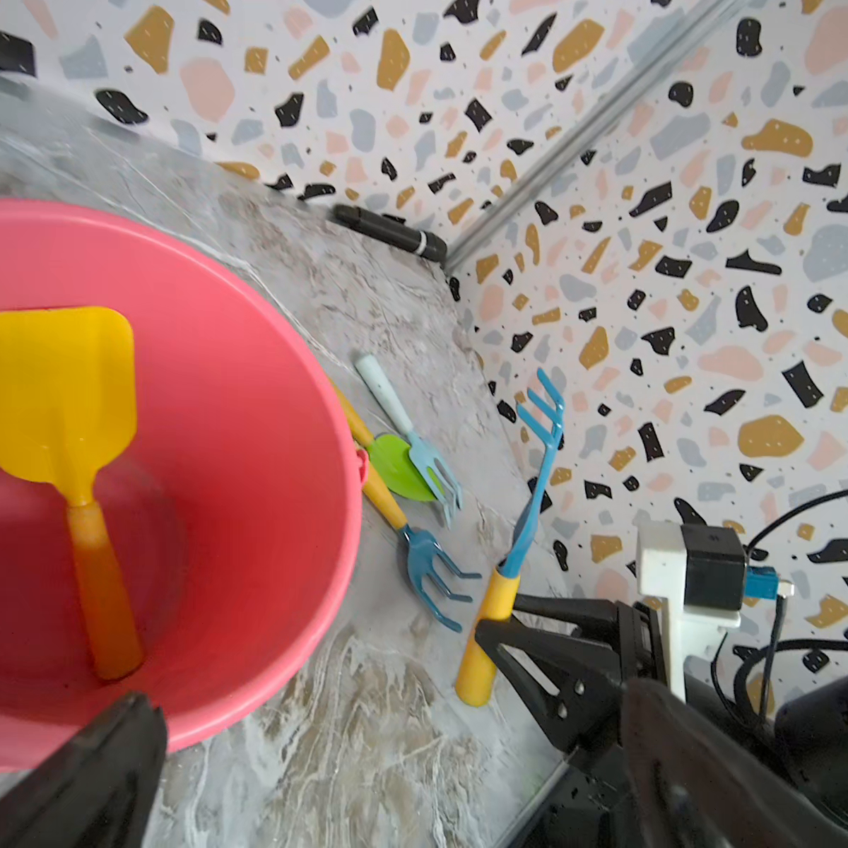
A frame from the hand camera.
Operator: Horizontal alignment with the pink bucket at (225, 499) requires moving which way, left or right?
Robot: left
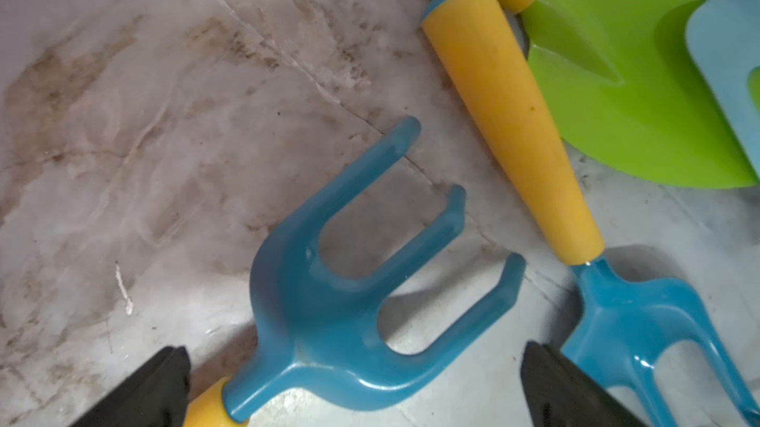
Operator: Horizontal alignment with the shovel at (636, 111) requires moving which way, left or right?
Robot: right
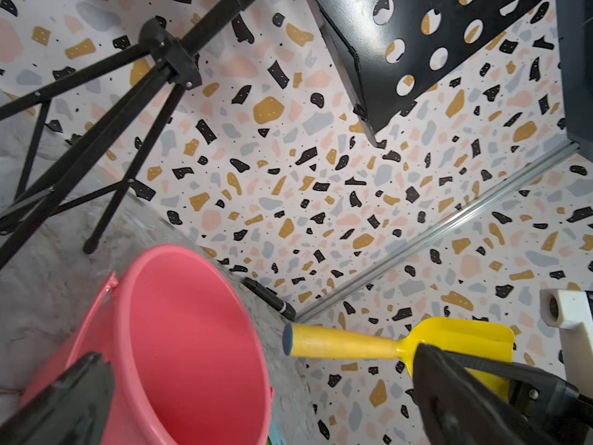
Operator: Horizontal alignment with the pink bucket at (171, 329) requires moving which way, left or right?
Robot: left
